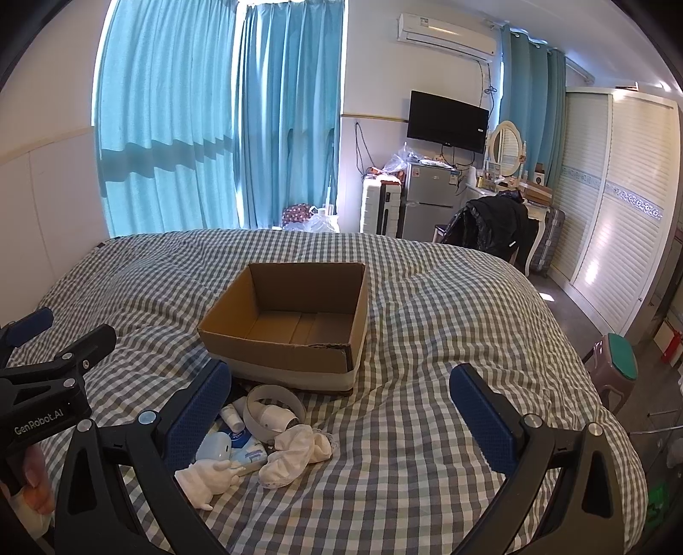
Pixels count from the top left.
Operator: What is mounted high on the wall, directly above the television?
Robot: It is a white air conditioner.
Operator: Could you estimate how far the point at 512,305 is from the camera? (in centimetres) Answer in JSON.
Robot: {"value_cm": 45.3}
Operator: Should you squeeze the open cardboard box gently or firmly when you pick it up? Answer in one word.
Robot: Gently
Operator: Give the depth of the point at pixel 230,416 relative to the camera. (in centimetres) Answer in JSON.
Robot: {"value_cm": 28.6}
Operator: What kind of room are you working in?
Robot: A bedroom
